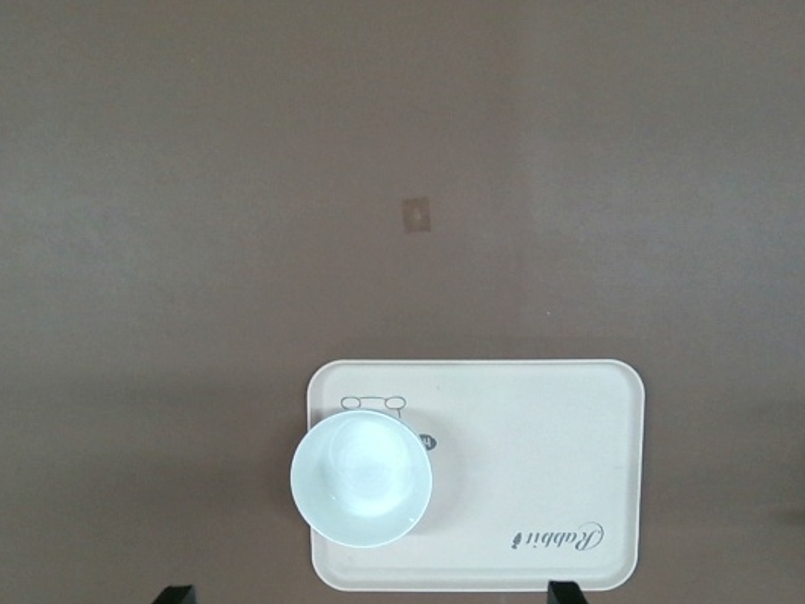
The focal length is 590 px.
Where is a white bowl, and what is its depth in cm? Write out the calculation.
Pixel: (358, 481)
Edges: (291, 480), (431, 480)
Size in pixels = 431 - 291 = 140 px
Physical size ≈ 11.8 cm
Depth = focal length × physical size / size in pixels = 590 × 11.8 / 140 = 49.7 cm
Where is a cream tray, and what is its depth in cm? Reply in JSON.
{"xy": [560, 457], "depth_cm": 54.7}
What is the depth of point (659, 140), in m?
0.51
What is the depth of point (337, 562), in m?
0.56
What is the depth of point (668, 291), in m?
0.53
